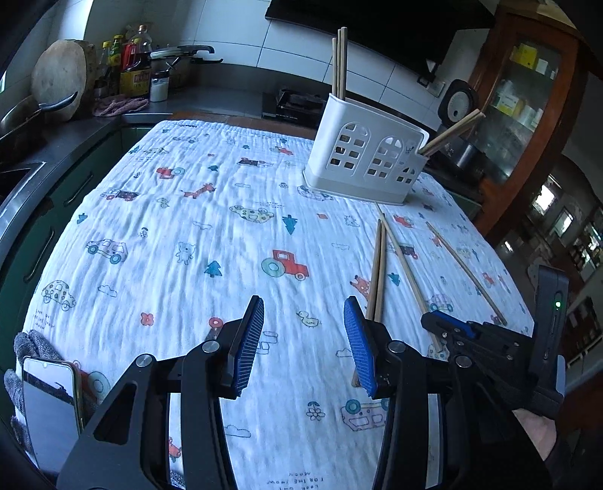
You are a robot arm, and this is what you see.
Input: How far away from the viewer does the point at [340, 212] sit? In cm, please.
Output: About 33.0 cm.
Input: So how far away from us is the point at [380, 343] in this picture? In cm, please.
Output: About 8.1 cm.
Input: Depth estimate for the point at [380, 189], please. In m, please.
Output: About 0.366 m.
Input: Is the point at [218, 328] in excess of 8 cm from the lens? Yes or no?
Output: Yes.
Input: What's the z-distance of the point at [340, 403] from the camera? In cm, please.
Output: About 14.6 cm.
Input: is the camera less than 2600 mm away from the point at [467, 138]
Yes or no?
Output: Yes.
